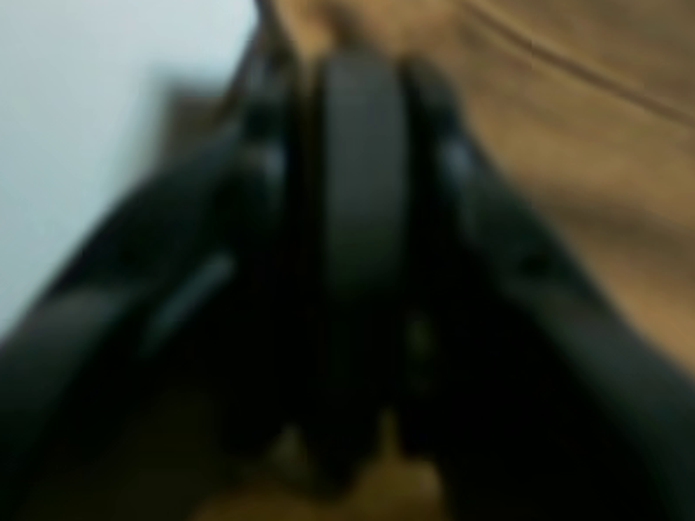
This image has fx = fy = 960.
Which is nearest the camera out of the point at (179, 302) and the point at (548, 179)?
point at (179, 302)

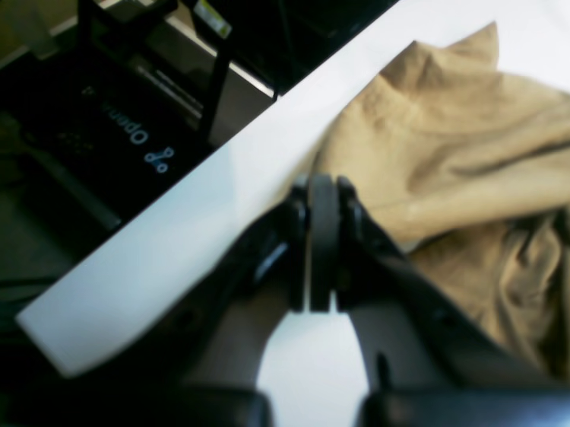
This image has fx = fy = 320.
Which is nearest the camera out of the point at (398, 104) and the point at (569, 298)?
point at (569, 298)

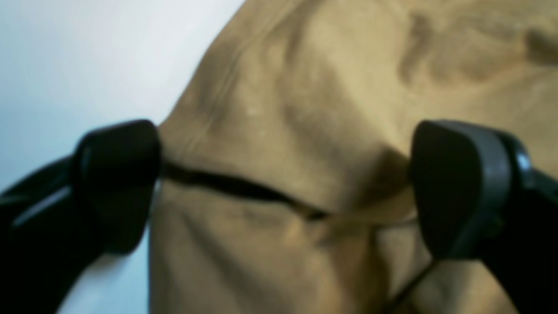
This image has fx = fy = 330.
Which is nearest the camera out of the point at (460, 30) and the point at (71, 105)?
point at (71, 105)

